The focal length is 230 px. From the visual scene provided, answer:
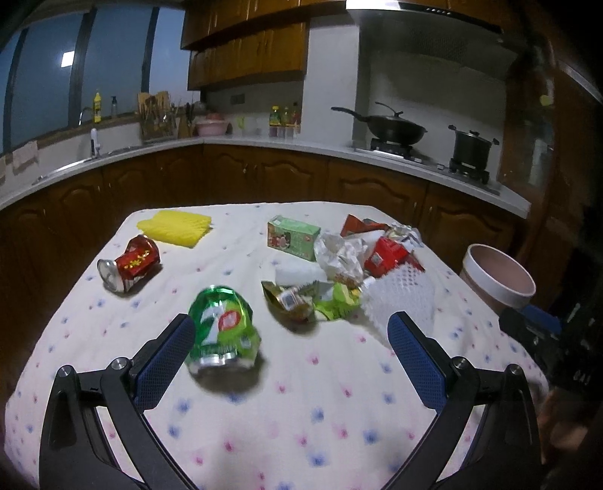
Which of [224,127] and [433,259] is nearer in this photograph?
[433,259]

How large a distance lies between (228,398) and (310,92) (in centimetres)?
149.3

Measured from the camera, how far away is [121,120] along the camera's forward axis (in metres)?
1.19

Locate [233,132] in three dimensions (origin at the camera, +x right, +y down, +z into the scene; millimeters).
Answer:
(-521, -1047, 1896)

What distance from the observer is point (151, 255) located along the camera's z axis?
1.001ft

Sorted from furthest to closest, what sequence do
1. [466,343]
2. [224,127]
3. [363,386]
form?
[224,127] → [466,343] → [363,386]

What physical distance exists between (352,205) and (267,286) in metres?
0.44

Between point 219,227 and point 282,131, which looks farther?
point 282,131

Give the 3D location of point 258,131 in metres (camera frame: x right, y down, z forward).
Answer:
(-0.255, -0.939, 1.710)

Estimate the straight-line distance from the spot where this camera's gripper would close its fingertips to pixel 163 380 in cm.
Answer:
8.0

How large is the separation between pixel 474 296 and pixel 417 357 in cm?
35.3

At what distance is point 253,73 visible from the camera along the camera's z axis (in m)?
1.27

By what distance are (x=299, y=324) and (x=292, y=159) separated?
1003 mm

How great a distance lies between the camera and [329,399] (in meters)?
0.18

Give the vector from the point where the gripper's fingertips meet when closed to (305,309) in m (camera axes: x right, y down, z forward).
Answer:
(0.017, 0.031, 0.112)

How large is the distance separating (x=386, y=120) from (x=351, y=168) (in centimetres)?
33.6

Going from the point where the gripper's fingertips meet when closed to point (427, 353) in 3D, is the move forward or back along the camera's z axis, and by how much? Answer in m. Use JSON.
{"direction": "back", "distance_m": 0.061}

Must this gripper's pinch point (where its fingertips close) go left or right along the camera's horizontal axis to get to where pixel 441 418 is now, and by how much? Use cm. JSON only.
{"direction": "right", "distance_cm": 4.4}

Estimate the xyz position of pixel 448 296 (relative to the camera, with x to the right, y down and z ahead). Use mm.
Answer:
(254, 78, 304)

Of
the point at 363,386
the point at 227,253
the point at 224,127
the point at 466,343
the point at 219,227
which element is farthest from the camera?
the point at 224,127

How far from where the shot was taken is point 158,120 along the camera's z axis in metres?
1.33

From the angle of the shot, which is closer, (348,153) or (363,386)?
(363,386)

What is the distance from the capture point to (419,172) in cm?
79.7

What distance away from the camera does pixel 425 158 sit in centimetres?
119.7

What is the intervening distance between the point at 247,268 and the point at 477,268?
43.2 cm

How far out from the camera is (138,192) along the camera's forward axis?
112.2cm

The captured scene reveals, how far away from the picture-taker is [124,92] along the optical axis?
3.885 ft
